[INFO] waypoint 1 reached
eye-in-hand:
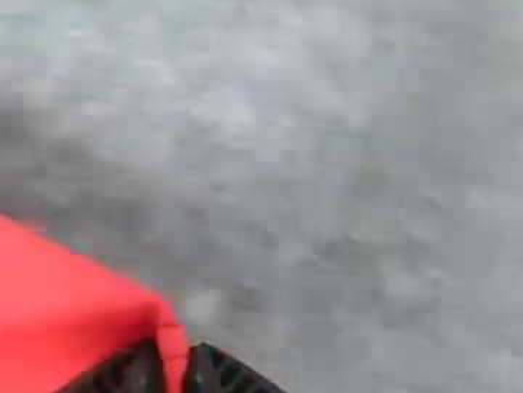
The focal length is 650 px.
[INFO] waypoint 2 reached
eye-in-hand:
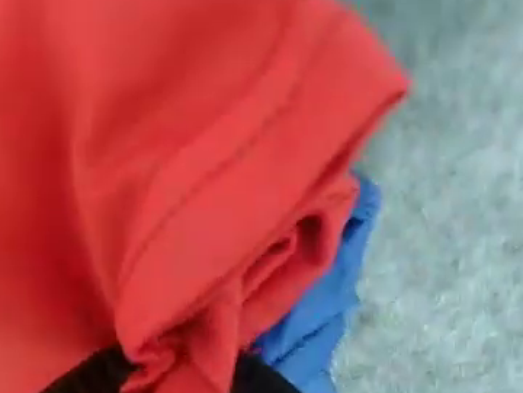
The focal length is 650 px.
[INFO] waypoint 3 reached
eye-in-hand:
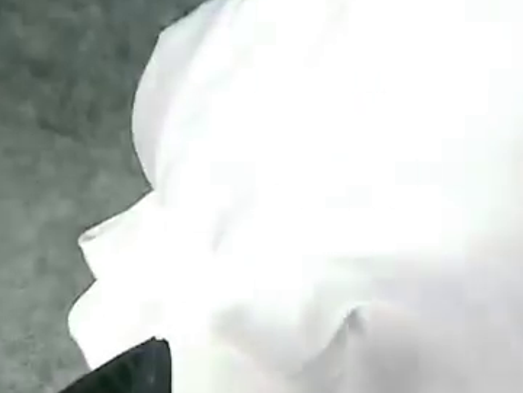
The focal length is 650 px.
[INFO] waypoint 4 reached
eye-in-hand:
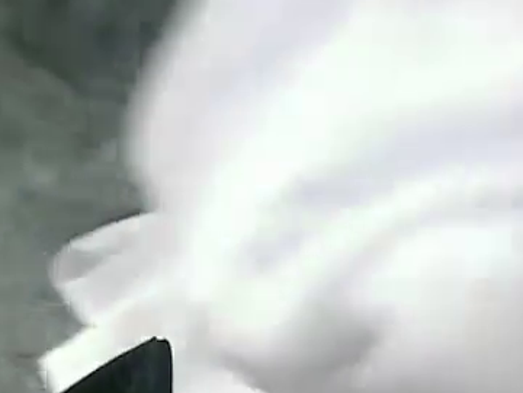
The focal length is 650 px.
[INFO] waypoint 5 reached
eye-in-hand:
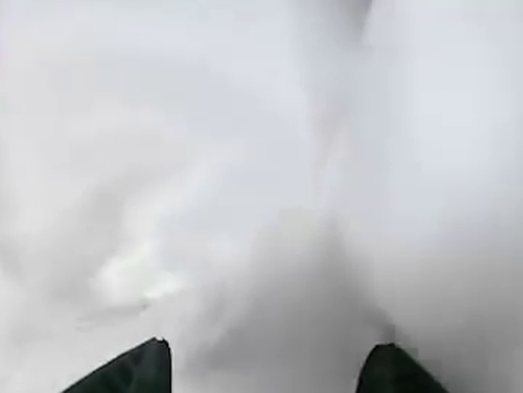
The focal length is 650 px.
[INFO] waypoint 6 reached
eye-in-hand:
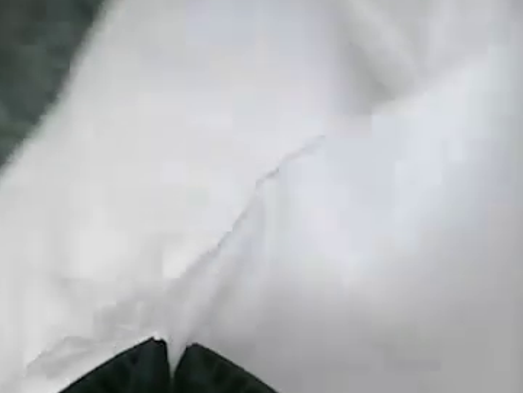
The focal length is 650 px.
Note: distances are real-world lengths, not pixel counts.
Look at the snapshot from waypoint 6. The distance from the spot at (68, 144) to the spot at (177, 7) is 0.044m.
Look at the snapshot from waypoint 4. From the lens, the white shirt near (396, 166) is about 0.115m away.
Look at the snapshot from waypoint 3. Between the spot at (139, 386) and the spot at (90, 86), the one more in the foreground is the spot at (139, 386).
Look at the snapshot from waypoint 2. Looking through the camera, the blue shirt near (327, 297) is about 0.144m away.
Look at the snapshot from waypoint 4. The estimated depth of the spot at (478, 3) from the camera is 0.099m.
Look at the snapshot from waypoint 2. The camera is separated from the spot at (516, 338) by 0.177m.
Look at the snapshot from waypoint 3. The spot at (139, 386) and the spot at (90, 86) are 0.119m apart.
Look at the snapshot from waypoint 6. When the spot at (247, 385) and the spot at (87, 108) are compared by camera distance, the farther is the spot at (87, 108).
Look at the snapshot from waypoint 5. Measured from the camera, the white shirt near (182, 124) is 0.143m away.
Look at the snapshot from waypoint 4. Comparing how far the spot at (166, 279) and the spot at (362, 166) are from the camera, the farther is the spot at (166, 279).
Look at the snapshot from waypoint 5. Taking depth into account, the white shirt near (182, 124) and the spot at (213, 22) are 0.022m apart.
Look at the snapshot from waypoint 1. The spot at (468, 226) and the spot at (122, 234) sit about 0.091m from each other.
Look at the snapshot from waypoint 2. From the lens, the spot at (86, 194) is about 0.130m away.
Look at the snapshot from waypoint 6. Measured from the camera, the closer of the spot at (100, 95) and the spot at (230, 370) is the spot at (230, 370).
